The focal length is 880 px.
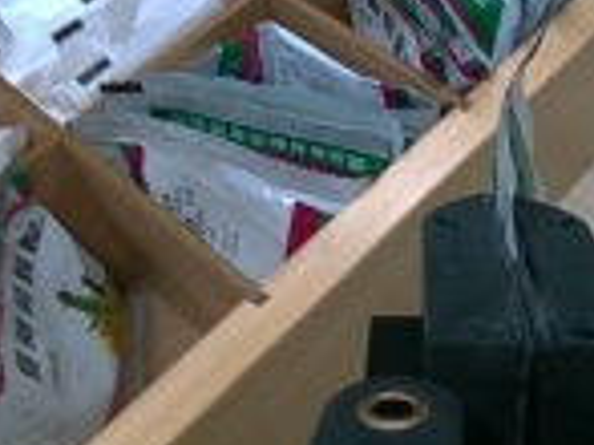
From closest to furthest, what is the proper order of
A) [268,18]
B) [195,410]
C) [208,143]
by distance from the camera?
[195,410], [208,143], [268,18]

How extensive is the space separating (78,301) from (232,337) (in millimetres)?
61

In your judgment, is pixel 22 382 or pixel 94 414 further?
pixel 94 414

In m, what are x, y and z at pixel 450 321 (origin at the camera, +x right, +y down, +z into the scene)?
(0.014, 0.009, 0.080)

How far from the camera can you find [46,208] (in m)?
0.232

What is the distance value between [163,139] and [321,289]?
61mm

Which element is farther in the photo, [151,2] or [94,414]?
[151,2]

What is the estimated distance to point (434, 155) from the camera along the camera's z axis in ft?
0.672

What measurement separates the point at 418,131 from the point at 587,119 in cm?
7.1

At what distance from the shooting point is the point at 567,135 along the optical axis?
252mm

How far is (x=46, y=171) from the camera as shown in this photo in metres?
0.225

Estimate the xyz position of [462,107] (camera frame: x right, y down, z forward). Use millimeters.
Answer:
(41, -28, 211)

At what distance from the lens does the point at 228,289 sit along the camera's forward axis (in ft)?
0.643

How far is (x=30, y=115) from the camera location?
0.758 ft

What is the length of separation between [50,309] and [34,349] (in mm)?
18

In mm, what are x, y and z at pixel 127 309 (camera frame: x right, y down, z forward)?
(-47, 25, 258)

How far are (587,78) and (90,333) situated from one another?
0.149 m

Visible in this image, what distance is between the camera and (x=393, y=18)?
23.7 cm

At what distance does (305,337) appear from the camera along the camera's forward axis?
193 millimetres

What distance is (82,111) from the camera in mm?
226

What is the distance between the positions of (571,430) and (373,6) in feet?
0.623

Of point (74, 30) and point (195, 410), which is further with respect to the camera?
point (74, 30)

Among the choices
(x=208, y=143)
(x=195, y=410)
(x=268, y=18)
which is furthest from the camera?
(x=268, y=18)
